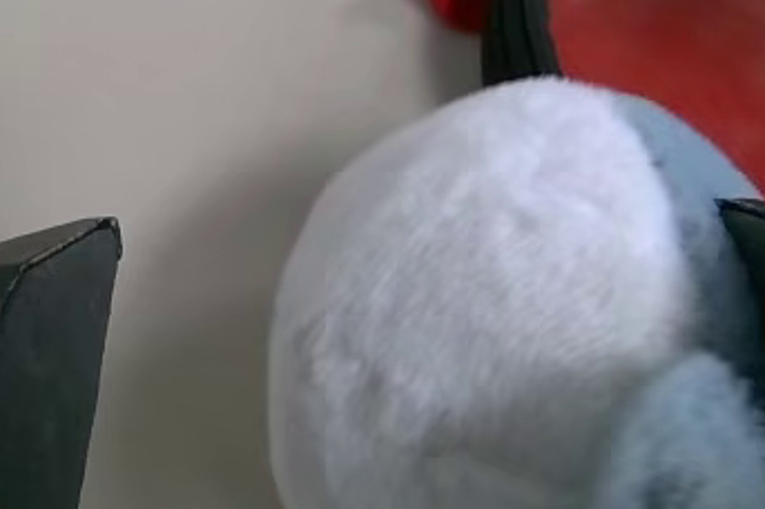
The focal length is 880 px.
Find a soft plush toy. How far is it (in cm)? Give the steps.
Location: (520, 391)
Edges: (270, 410), (758, 343)
Size in pixels = sqrt((758 - 270)**2 + (410 - 343)**2) = 493 px
True size ~ 5.2 cm
Depth = focal length * true size / size in pixels = 880 * 5.2 / 493 = 9.3 cm
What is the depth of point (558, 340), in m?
0.086
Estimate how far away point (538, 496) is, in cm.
8.2
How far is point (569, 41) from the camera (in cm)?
18.5
